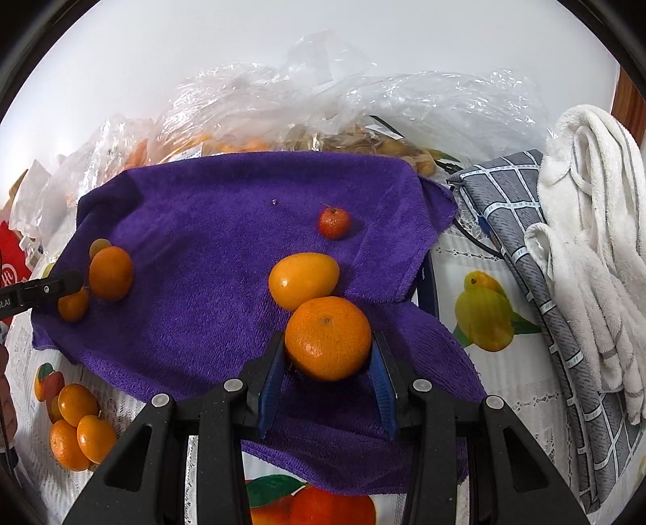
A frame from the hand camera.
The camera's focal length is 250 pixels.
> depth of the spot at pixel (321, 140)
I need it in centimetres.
21.7 centimetres or so.
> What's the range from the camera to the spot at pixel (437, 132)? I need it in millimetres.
204 millimetres, roughly.
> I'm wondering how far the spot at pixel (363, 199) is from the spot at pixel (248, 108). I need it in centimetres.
Roughly 16.5 centimetres.
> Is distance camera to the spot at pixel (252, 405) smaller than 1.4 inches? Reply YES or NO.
NO.
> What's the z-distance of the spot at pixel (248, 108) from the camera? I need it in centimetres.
21.5 centimetres, roughly.
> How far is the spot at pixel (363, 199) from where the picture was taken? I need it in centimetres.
Maybe 19.6 centimetres.
